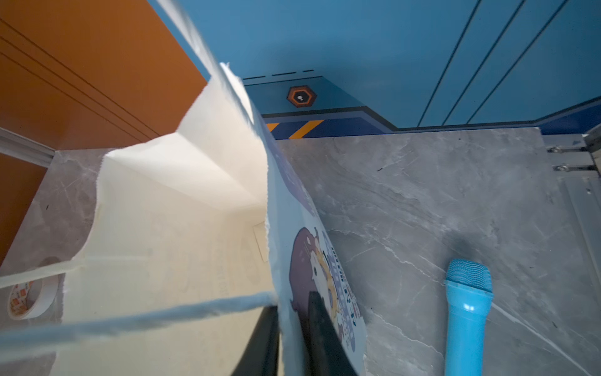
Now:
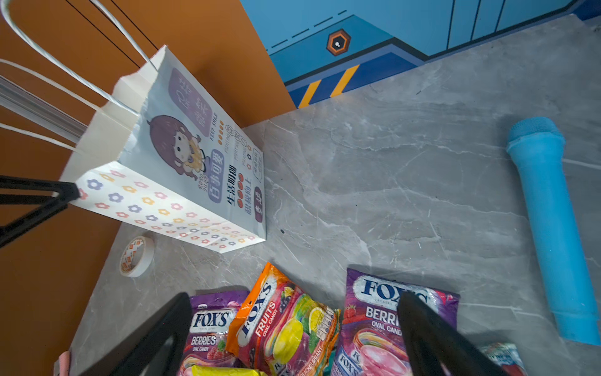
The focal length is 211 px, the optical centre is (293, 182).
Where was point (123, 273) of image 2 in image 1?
[12, 315]
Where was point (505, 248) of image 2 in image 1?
out of view
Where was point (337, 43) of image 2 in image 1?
[300, 97]
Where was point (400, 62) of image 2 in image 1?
[368, 127]
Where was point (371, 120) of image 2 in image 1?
[326, 188]
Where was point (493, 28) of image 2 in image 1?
[466, 121]
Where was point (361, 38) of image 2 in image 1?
[328, 98]
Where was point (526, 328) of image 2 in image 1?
out of view
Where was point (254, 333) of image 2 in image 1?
out of view
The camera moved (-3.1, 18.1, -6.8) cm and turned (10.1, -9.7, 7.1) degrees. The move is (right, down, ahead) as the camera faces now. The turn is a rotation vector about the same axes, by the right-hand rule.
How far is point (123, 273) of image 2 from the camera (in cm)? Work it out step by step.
Match in image 1: (12, 315)
Lens distortion: small, but non-square pixels can throw off triangulation
Depth by eye ~ 51.6 cm
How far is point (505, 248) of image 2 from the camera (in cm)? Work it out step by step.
Match in image 1: out of view, so can't triangulate
Depth by eye ~ 25.8 cm
